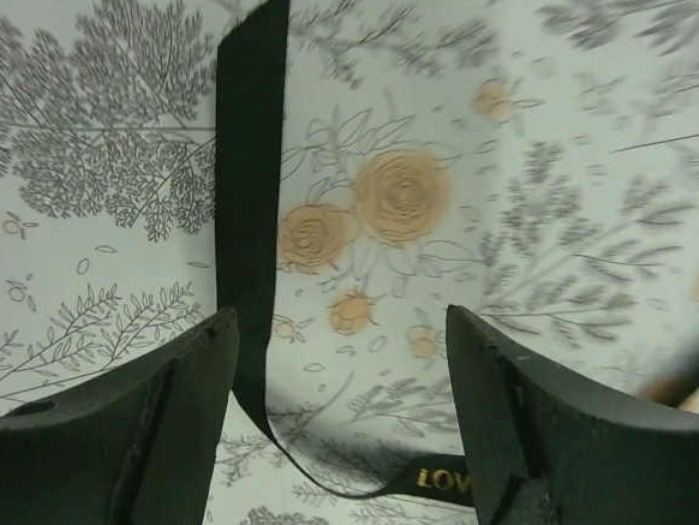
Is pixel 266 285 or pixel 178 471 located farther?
pixel 266 285

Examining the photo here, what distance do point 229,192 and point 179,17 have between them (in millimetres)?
64

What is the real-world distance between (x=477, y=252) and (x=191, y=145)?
4.94 inches

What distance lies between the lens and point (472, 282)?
209mm

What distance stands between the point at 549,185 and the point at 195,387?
162mm

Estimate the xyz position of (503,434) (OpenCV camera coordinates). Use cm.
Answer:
(3.2, 3.5, 9.7)

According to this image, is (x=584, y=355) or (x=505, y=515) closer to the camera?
(x=505, y=515)

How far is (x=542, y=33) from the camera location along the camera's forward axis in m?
0.178

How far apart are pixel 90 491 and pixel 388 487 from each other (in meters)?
0.199

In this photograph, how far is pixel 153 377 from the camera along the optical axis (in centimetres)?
9.0

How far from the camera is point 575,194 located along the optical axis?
0.201 meters

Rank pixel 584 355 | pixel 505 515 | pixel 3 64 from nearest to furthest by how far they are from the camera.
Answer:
pixel 505 515, pixel 3 64, pixel 584 355

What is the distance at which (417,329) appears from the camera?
0.214 meters

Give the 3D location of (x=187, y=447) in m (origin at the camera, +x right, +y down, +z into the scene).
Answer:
(-0.036, 0.041, 0.104)

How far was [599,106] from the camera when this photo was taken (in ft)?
0.621

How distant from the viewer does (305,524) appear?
24.5 centimetres

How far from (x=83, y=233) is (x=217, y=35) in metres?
0.093

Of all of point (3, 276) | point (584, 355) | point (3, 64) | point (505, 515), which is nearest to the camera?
point (505, 515)

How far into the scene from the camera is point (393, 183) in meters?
0.191

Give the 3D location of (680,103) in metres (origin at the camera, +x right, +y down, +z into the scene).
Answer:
(0.136, -0.065, 0.192)

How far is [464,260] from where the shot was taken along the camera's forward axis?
20.5 cm

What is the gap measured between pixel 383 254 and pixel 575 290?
0.302ft

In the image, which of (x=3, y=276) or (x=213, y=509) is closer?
(x=3, y=276)
